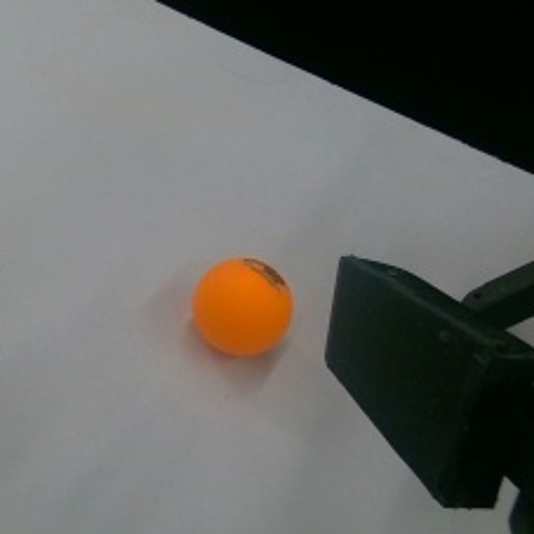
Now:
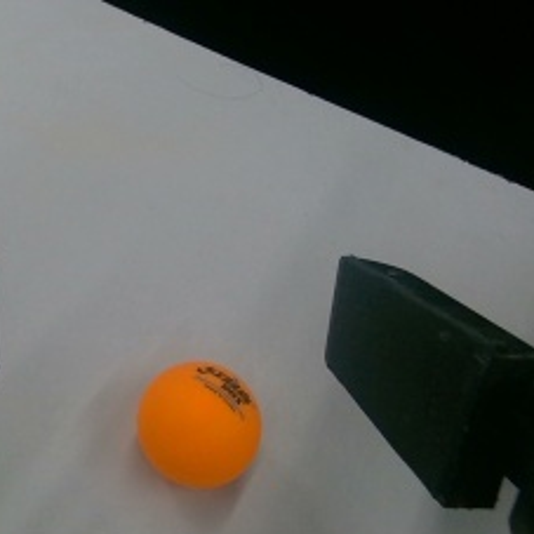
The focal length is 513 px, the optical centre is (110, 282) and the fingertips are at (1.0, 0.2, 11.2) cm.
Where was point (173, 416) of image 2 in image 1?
[225, 291]
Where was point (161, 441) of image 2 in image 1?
[213, 314]
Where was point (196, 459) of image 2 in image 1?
[242, 324]
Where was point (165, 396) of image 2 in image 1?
[217, 282]
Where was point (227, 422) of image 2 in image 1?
[267, 295]
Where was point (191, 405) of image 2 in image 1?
[239, 285]
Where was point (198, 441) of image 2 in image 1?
[245, 308]
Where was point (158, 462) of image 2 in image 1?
[210, 332]
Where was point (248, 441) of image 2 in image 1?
[283, 312]
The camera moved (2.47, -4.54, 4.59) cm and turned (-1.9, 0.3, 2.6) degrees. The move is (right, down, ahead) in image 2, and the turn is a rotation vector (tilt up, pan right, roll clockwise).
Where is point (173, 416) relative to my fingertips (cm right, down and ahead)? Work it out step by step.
Same point in image 1: (225, 291)
Lens distortion: small
With the camera's turn undone = (225, 291) rotated by (1.9, -0.3, -2.6) degrees = (222, 269)
Shift in y = 269 - 416 = -147 px
Pixels from centre = 269 - 282 = -13 px
Depth = (focal length * move down - pixels from centre * move ahead) / shift = (513 * (-4.54) - (-13) * 4.59) / (-147) = (-2329.02 - (-59.67)) / (-147) = -2269.35 / (-147) = 15.4 cm
Right of the camera = (x - centre x) * depth / focal length = (173 - 110) * 15.4 / 513 = 1.9 cm
Down from the camera = (y - centre y) * depth / focal length = (416 - 282) * 15.4 / 513 = 4.0 cm
From the fingertips = (right, down, depth) - fingertips = (1.9, 4.0, 15.4) - (1.0, 0.2, 11.2) = (0.9, 3.8, 4.2) cm
Is that point where the fingertips would close? no
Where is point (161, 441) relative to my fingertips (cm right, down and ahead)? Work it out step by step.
Same point in image 1: (213, 314)
Lens distortion: small
With the camera's turn undone = (213, 314) rotated by (1.9, -0.3, -2.6) degrees = (211, 292)
Shift in y = 292 - 441 = -149 px
Pixels from centre = 292 - 282 = 10 px
Depth = (focal length * move down - pixels from centre * move ahead) / shift = (513 * (-4.54) - 10 * 4.59) / (-149) = (-2329.02 - 45.9) / (-149) = -2374.92 / (-149) = 15.9 cm
Right of the camera = (x - centre x) * depth / focal length = (161 - 110) * 15.9 / 513 = 1.6 cm
Down from the camera = (y - centre y) * depth / focal length = (441 - 282) * 15.9 / 513 = 4.9 cm
From the fingertips = (right, down, depth) - fingertips = (1.6, 4.9, 15.9) - (1.0, 0.2, 11.2) = (0.6, 4.7, 4.7) cm
Is that point where the fingertips would close? no
